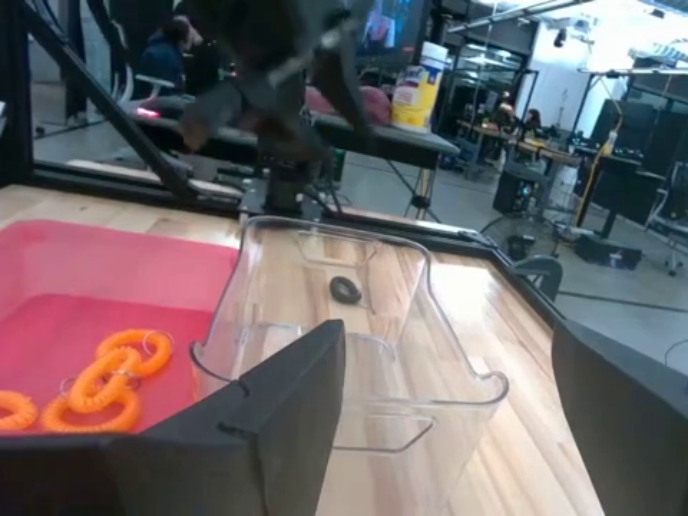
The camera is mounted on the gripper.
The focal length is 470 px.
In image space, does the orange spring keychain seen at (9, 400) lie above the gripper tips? No.
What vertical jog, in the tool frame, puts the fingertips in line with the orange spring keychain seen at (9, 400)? Down: 12.5 cm.
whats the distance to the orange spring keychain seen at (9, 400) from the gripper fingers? 31.8 cm.
